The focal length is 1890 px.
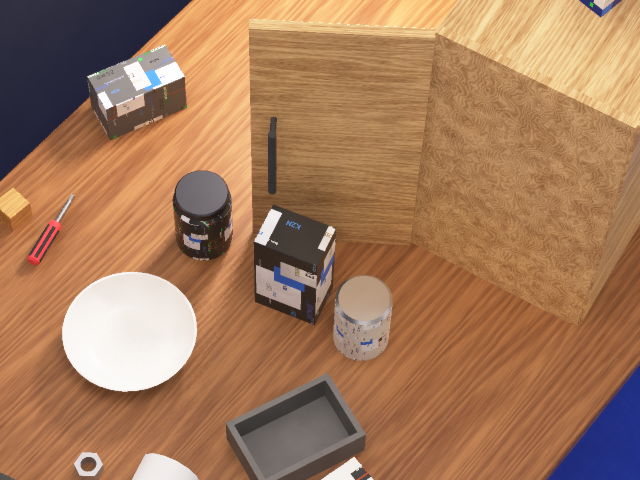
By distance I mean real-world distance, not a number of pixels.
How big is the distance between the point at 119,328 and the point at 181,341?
3.47 inches

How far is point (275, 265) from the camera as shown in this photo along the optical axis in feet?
8.001

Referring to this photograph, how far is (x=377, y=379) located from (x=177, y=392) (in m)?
0.263

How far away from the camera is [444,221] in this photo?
251.0 centimetres

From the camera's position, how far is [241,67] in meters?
2.743

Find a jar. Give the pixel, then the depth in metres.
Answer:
(203,215), 2.479 metres

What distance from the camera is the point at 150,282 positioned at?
2.529 metres

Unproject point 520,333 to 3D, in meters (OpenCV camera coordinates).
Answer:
(0.268, 0.125, 2.535)

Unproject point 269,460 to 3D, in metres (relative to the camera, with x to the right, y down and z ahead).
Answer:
(-0.065, 0.283, 2.432)

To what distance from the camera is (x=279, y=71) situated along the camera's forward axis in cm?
225.6

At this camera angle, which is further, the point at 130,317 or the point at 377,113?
the point at 130,317

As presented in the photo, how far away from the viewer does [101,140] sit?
267.5 centimetres

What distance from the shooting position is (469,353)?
2.518m

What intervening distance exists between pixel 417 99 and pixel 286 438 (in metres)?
0.482

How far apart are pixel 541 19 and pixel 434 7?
619 millimetres

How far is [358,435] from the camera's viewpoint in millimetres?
2402

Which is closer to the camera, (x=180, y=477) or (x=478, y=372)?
(x=180, y=477)

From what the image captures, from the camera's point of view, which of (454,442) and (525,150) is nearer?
(525,150)
